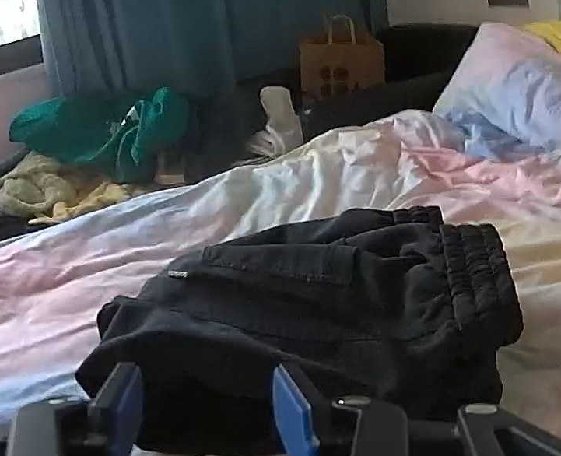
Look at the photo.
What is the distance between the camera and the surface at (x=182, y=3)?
6.6 ft

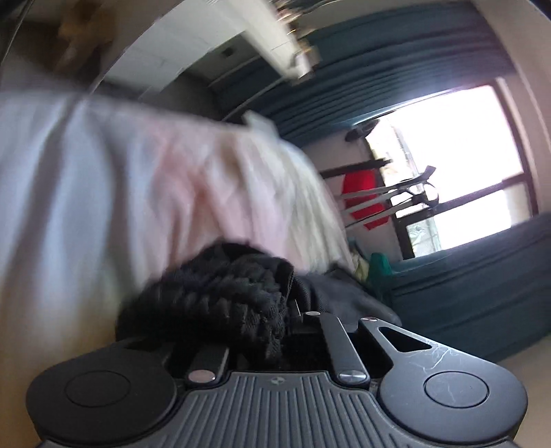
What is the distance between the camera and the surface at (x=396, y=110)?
6.2 ft

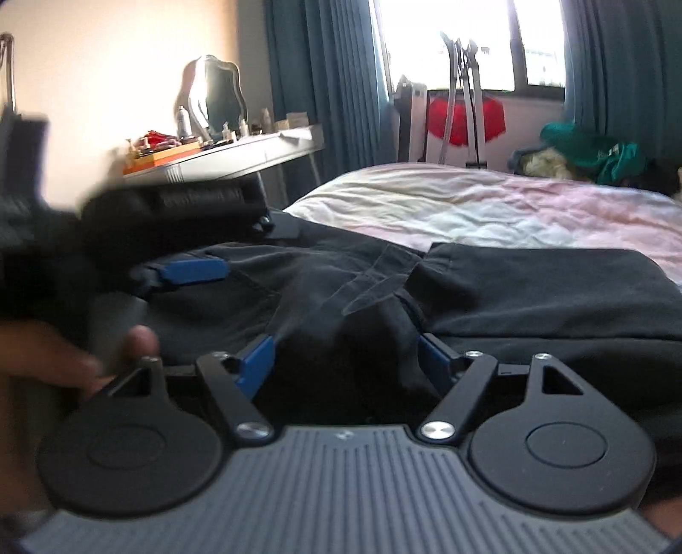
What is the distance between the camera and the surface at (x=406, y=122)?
3.8 ft

